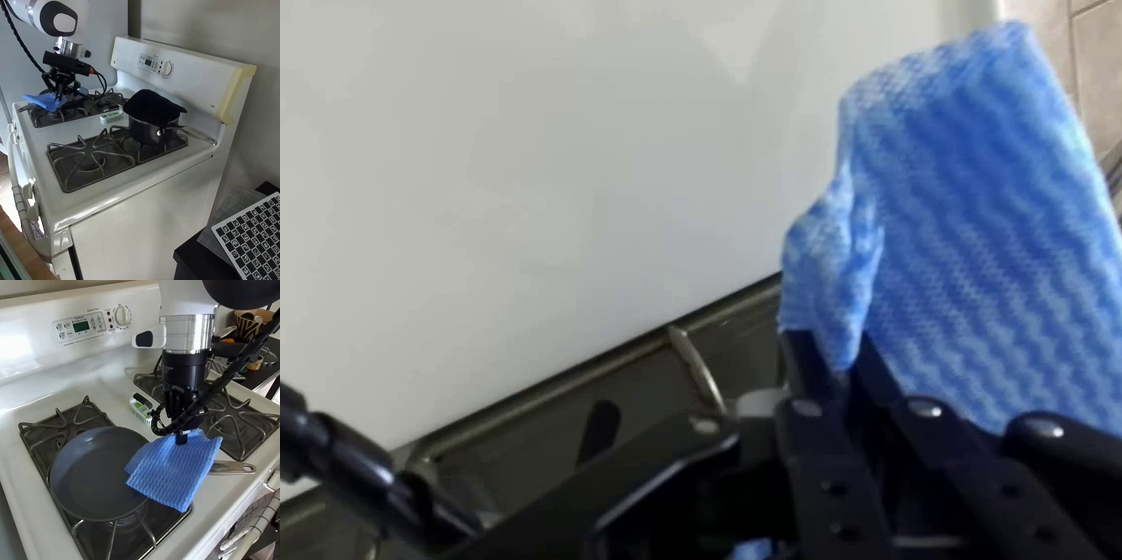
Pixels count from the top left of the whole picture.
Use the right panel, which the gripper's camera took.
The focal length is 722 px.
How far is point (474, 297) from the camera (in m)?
0.242
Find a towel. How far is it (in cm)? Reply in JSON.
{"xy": [983, 240], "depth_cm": 15.0}
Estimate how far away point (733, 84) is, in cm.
24.3
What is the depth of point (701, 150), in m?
0.248
